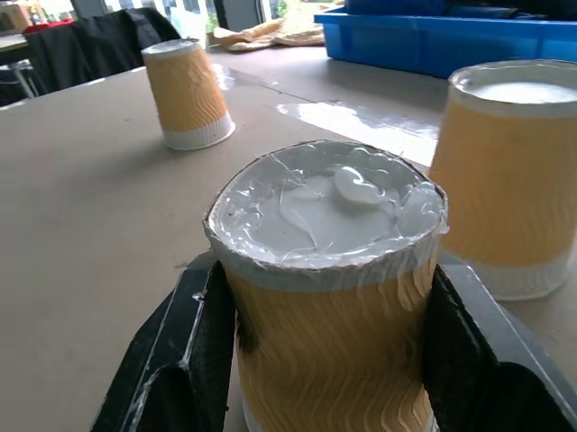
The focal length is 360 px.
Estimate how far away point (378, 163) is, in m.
0.090
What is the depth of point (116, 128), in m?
0.410
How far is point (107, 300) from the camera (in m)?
0.185
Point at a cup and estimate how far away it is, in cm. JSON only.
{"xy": [331, 310], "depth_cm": 6.6}
